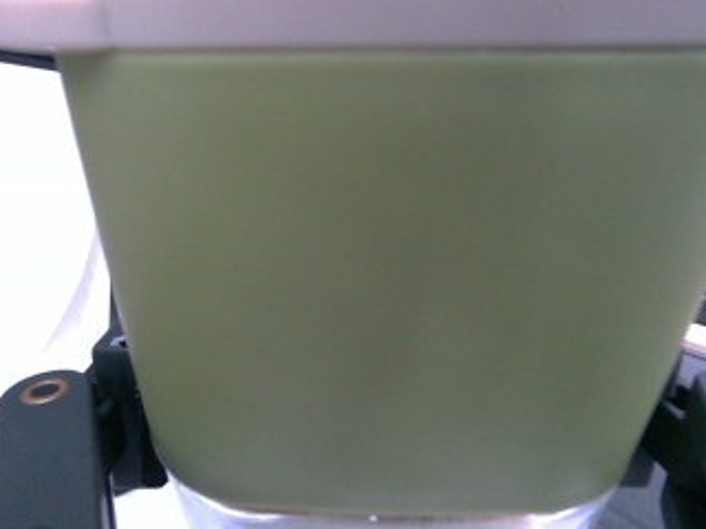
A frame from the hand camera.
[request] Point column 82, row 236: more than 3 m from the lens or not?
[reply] No.
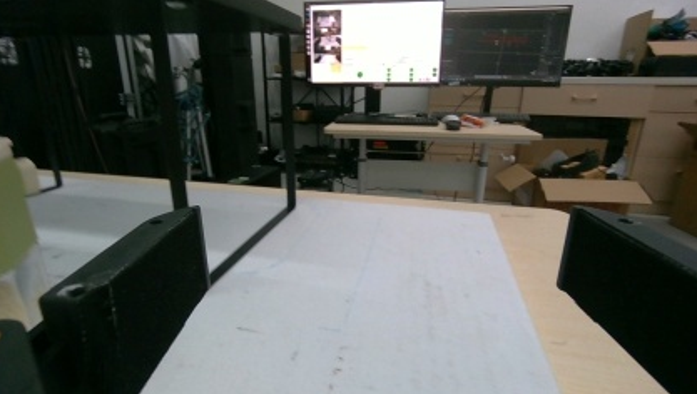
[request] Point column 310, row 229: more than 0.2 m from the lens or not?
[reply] Yes.
